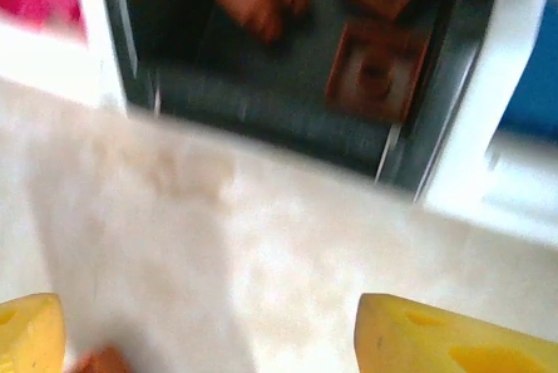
> How far left or right should I steer the arm to line up with the black container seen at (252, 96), in inches? Count right as positive.
0.6
> Forward distance along the gripper's axis, fingertips to the black container, in inches?
3.9
